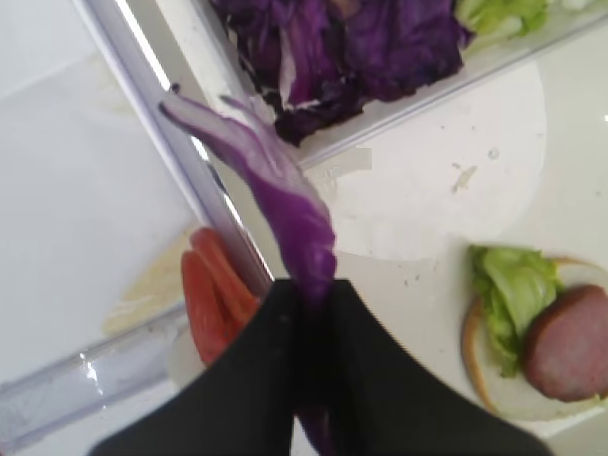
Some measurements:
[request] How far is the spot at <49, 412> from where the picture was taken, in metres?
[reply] Estimated at 0.268 metres.
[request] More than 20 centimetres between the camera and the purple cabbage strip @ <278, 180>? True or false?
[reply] False.
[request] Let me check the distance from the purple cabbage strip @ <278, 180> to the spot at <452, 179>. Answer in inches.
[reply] Somewhere around 6.3 inches.
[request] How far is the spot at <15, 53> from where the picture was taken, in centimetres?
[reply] I'd say 21.9 centimetres.
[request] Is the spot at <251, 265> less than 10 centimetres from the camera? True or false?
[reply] False.
